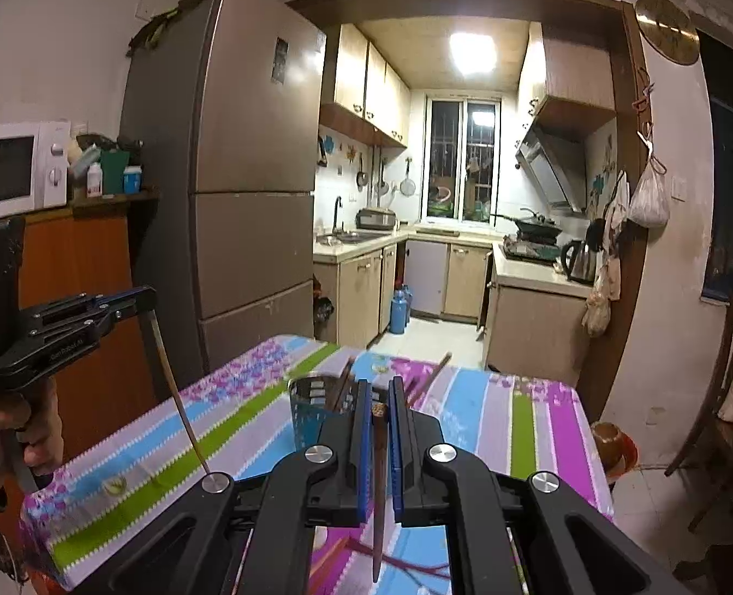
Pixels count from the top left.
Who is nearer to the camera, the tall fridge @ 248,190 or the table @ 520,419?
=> the table
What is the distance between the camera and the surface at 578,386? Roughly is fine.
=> ~56 inches
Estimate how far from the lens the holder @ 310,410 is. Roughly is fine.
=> ~15 inches
